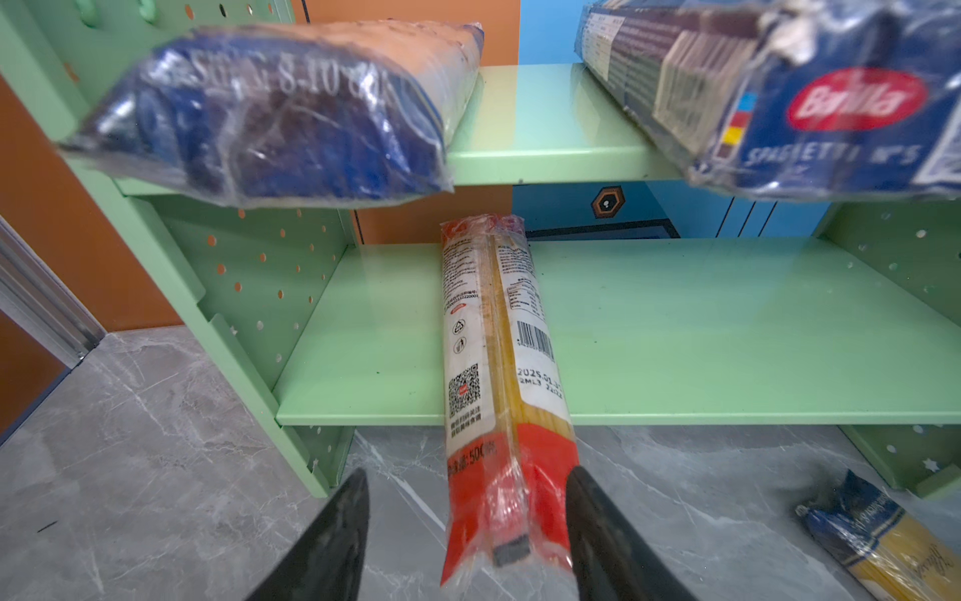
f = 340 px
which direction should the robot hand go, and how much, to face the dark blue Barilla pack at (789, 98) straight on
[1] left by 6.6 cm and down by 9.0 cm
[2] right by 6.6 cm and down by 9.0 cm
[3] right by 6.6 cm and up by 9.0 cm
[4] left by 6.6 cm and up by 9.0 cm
3
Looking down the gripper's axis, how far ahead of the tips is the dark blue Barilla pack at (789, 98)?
1.5 cm
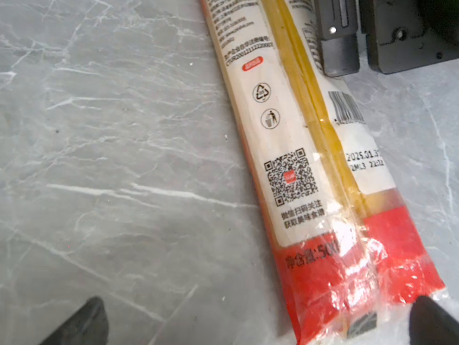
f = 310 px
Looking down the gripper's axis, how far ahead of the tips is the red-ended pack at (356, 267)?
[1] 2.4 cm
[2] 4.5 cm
2
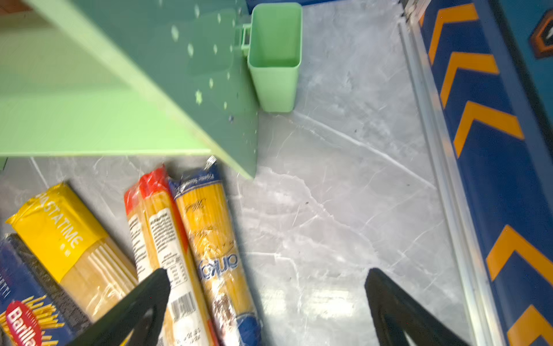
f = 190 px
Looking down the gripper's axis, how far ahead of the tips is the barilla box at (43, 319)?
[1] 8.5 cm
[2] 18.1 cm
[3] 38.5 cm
1
